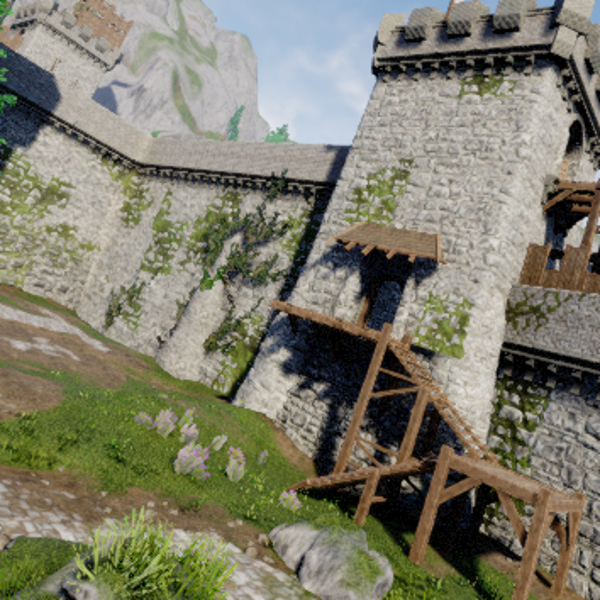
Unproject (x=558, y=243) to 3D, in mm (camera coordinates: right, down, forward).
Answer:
(13261, -2950, 26418)

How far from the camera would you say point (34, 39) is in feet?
231

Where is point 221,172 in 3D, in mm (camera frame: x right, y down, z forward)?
(-5556, -9408, 38974)

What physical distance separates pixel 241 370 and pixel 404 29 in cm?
2123

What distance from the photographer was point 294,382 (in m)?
26.3

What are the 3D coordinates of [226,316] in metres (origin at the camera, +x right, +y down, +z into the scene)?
(-4.42, 0.77, 34.77)

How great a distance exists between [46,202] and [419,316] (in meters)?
32.6

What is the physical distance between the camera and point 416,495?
797 inches

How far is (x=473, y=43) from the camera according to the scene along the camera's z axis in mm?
24437

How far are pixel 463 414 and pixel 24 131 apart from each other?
36.9m

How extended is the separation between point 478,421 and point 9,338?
22.2 m

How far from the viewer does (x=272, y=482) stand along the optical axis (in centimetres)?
2037

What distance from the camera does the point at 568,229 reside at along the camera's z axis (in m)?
27.2

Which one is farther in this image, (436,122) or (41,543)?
(436,122)

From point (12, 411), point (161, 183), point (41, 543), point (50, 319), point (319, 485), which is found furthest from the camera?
point (161, 183)

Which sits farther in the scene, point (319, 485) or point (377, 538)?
point (319, 485)

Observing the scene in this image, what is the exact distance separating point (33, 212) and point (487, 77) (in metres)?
34.5

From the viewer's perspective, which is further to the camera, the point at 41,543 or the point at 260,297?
the point at 260,297

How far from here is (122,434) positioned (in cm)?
1744

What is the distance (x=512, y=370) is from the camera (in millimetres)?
22262

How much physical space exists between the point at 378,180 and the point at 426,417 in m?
11.7

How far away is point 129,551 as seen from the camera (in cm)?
834

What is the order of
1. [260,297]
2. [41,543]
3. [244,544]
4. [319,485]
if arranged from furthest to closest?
1. [260,297]
2. [319,485]
3. [244,544]
4. [41,543]
